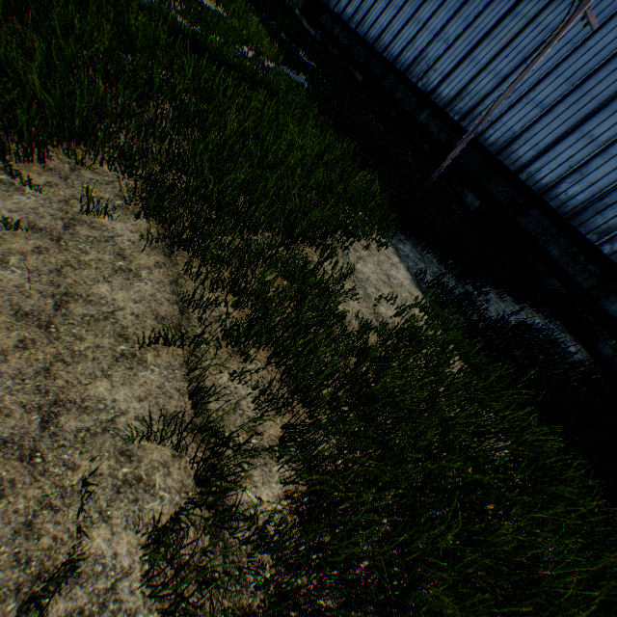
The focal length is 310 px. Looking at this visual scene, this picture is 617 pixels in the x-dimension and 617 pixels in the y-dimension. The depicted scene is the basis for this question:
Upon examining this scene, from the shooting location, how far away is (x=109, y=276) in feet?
9.95

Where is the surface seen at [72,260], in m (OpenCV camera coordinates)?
(-2.24, -0.45, 2.94)

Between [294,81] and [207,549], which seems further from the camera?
[294,81]

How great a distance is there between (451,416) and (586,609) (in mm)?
1978

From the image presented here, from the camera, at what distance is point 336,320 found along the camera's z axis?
430cm

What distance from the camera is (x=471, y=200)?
46.6ft

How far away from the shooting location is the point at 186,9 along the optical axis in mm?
10484

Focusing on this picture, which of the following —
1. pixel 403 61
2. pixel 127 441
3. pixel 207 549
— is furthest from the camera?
pixel 403 61

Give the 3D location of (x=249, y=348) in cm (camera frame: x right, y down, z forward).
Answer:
(-65, 44, 337)

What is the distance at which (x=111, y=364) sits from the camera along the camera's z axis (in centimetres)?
255

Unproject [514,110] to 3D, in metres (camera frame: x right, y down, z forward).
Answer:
(9.14, -8.79, 13.70)

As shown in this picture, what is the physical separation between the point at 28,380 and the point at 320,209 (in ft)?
15.2

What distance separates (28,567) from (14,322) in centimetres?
165

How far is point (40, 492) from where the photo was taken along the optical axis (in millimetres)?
1908

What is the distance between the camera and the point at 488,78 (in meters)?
14.8

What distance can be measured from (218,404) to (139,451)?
705 mm

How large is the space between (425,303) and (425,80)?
685 inches

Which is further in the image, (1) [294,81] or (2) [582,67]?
(2) [582,67]

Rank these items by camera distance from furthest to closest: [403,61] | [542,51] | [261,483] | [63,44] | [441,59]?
[403,61], [441,59], [542,51], [63,44], [261,483]

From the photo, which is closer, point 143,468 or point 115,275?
point 143,468

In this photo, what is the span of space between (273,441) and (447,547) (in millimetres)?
1896

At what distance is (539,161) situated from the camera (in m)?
12.7

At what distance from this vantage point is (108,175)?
3.86 metres
